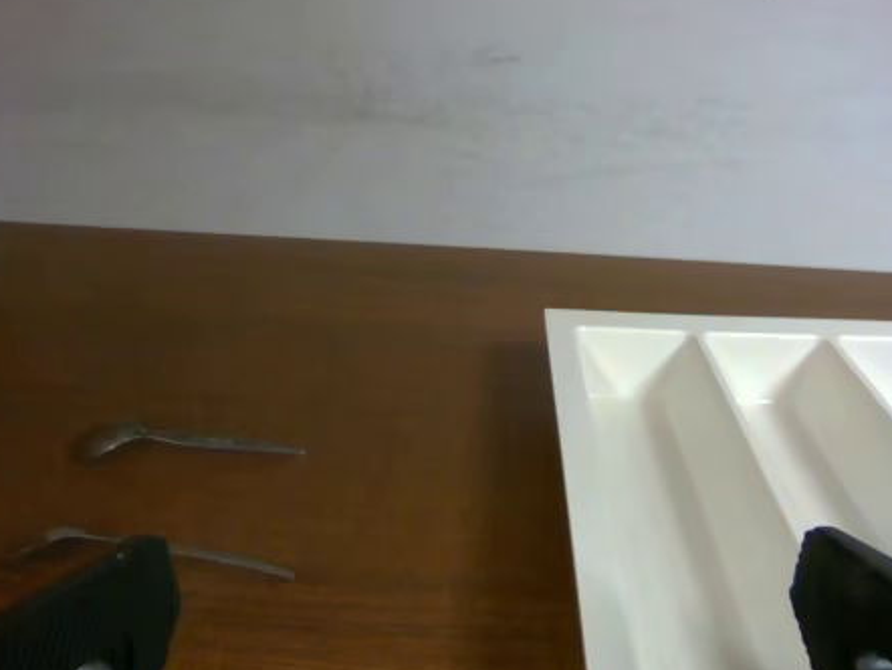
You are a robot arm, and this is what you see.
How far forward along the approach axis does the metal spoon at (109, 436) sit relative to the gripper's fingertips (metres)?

~0.238 m

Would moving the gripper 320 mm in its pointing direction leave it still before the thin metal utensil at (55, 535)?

no

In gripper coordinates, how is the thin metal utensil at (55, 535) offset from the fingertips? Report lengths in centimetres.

left 20.7 cm, down 15.0 cm, forward 16.4 cm

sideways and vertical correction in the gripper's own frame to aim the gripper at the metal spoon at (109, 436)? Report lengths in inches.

left 8.6 in, down 5.7 in

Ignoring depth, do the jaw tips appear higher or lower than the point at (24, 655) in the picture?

higher

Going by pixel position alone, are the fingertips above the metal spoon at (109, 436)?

no

